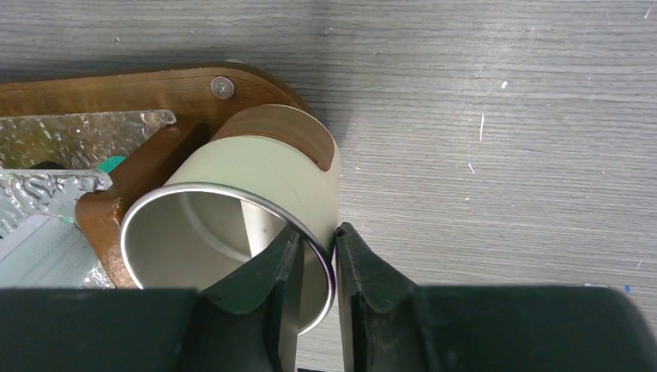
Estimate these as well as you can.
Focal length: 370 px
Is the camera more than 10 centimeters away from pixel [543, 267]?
Yes
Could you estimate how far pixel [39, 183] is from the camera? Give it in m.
Depth: 0.143 meters.
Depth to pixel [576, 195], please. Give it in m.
Somewhere near 0.220 meters.
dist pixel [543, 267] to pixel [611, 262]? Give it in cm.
My estimate is 4.1 centimeters.
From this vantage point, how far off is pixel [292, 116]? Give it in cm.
Around 16.7 centimeters.
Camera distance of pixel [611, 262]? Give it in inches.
It's 9.6 inches away.
